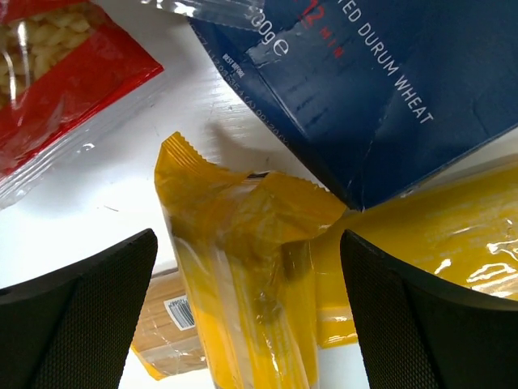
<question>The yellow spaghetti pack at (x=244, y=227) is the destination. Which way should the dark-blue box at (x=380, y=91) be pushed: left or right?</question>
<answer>Left</answer>
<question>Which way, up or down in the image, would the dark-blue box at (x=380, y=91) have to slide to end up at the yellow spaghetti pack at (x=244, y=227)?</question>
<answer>Down</answer>
